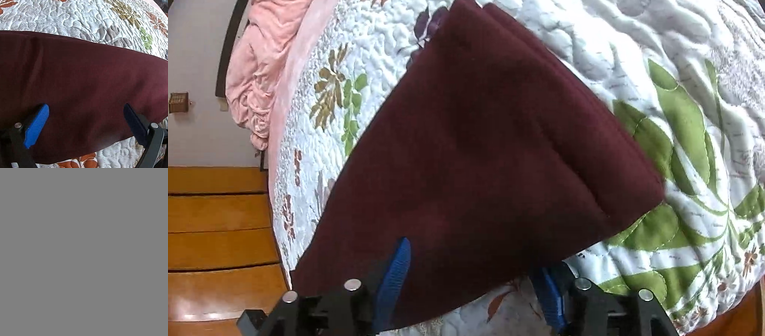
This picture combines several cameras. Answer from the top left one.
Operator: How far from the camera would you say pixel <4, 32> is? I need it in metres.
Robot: 0.114 metres
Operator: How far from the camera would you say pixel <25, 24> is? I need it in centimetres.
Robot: 13.7 centimetres
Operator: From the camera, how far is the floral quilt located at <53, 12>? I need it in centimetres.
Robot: 16.0 centimetres
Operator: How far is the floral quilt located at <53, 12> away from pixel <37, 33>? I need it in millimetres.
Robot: 74 millimetres
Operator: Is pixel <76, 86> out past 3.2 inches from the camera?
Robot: yes
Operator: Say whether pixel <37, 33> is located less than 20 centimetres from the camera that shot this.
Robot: yes
